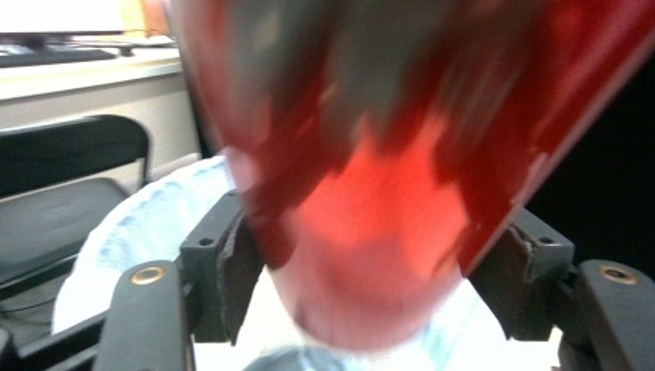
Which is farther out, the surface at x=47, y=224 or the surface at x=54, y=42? surface at x=54, y=42
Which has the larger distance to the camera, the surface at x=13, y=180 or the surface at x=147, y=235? surface at x=13, y=180
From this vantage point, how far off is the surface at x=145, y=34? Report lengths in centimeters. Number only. 187.2
